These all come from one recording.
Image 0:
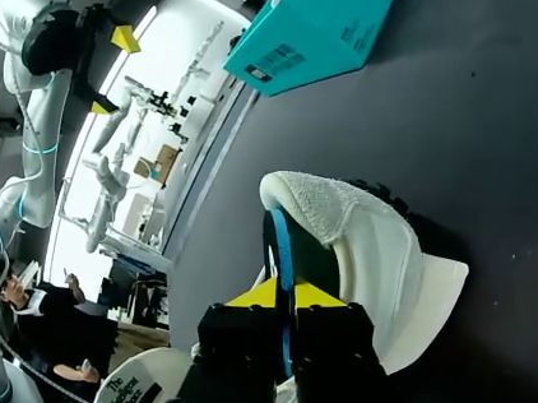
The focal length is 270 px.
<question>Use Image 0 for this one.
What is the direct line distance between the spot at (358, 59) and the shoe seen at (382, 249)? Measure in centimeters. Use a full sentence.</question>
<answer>Between the spot at (358, 59) and the shoe seen at (382, 249), the distance is 29.2cm.</answer>
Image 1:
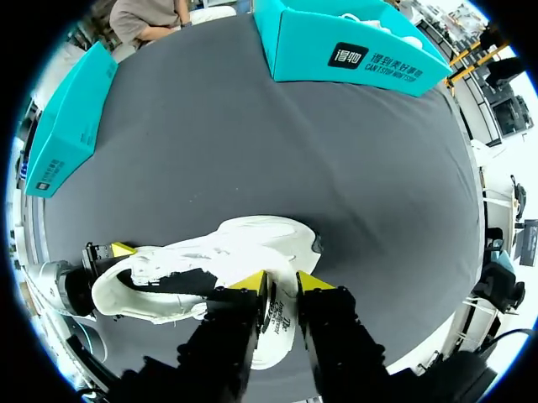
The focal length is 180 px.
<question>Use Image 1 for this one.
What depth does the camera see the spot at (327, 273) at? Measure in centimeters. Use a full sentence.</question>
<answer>The estimated depth of the spot at (327, 273) from the camera is 23.4cm.</answer>
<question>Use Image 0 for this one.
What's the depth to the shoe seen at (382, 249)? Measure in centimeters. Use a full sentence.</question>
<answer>The estimated depth of the shoe seen at (382, 249) from the camera is 10.2cm.</answer>
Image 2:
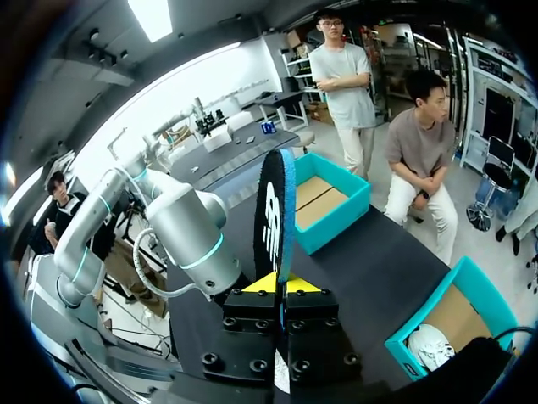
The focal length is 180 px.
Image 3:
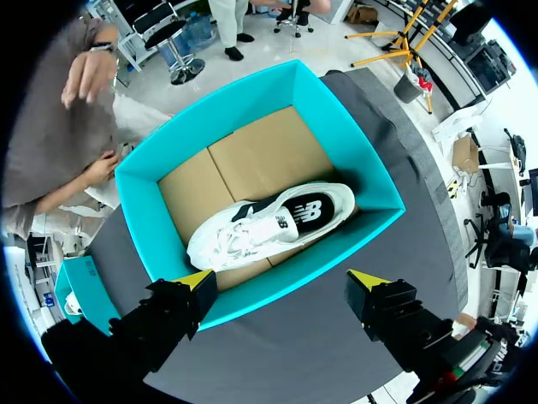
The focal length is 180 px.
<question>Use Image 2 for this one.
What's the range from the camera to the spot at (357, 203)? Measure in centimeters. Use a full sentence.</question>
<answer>From the look of it, the spot at (357, 203) is 56.0cm from the camera.</answer>
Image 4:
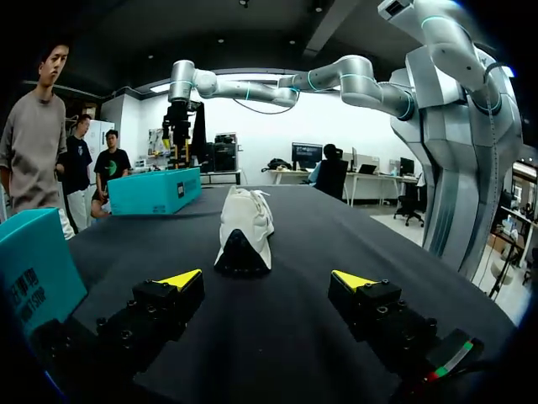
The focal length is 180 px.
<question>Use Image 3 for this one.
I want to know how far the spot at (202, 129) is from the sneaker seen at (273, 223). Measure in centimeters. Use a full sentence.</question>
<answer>The Euclidean distance from the spot at (202, 129) to the sneaker seen at (273, 223) measures 21.3cm.</answer>
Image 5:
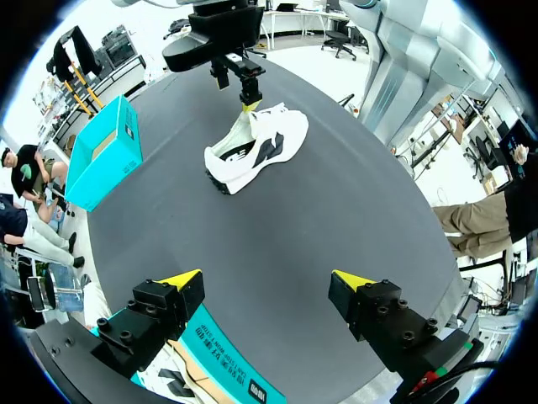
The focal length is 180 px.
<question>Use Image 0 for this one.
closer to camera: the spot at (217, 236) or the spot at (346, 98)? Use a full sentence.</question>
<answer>Between the spot at (217, 236) and the spot at (346, 98), the one more in the foreground is the spot at (346, 98).</answer>
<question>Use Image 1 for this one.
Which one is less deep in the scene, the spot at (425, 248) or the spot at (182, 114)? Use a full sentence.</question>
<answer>Weighing the spot at (425, 248) against the spot at (182, 114) for camera distance, the nearer is the spot at (182, 114).</answer>
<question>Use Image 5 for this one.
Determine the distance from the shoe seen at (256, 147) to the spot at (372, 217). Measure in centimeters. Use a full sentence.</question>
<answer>As the crow flies, the shoe seen at (256, 147) to the spot at (372, 217) is 31.0cm.</answer>
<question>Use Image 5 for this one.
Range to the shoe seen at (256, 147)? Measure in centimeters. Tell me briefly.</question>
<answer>The shoe seen at (256, 147) sits 34.1cm from the camera.</answer>
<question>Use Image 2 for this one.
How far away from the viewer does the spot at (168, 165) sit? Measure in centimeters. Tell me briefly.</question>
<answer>The depth at the spot at (168, 165) is 376.1cm.</answer>
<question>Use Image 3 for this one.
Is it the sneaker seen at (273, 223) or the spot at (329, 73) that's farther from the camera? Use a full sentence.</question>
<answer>Of the sneaker seen at (273, 223) and the spot at (329, 73), the more distant from the viewpoint is the spot at (329, 73).</answer>
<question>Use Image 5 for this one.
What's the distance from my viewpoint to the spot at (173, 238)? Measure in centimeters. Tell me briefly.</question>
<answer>The spot at (173, 238) appears at a camera distance of 37.0cm.</answer>
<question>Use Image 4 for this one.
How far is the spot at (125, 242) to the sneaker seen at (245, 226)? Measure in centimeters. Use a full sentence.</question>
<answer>A string stretched from the spot at (125, 242) to the sneaker seen at (245, 226) would measure 32.9cm.</answer>
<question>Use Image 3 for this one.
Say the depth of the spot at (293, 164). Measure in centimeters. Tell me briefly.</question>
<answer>From the lens, the spot at (293, 164) is about 35.0cm away.</answer>
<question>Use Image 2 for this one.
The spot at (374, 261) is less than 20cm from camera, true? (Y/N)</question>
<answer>N</answer>
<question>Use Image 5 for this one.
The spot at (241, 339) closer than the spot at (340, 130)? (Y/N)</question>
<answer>Y</answer>
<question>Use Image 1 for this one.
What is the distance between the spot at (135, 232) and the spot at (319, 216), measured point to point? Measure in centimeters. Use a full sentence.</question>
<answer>A string stretched from the spot at (135, 232) to the spot at (319, 216) would measure 28.3cm.</answer>
